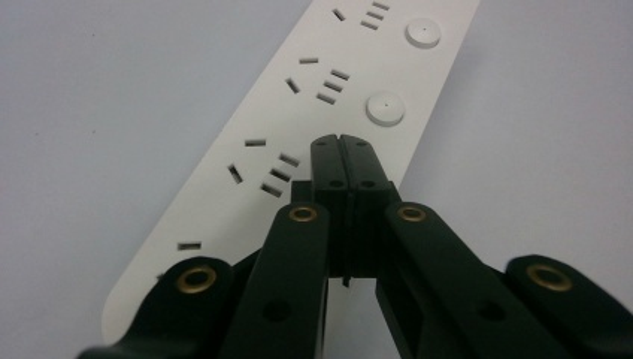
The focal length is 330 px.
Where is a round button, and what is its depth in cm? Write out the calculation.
Location: (423, 29)
Endpoints: (406, 33), (439, 33)
Apparent span = 439 − 406 = 33 px
True span ≈ 1.4 cm
Distance = focal length × true span ÷ apparent span = 330 × 1.4 ÷ 33 = 14.0 cm
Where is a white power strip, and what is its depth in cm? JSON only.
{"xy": [350, 81], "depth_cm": 12.9}
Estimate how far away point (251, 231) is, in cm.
10.7
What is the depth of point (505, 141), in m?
0.155
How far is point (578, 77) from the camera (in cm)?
16.8
